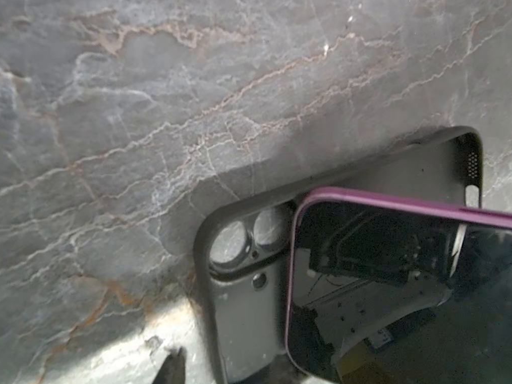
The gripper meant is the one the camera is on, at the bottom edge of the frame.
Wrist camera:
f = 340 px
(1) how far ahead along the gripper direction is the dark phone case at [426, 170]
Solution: Roughly 7.6 centimeters ahead of the tips.
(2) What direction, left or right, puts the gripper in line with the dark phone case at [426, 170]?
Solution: Right, as far as I can tell.
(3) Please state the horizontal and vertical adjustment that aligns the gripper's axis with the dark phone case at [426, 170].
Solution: Move the gripper 9.4 centimeters to the right and 2.1 centimeters up.
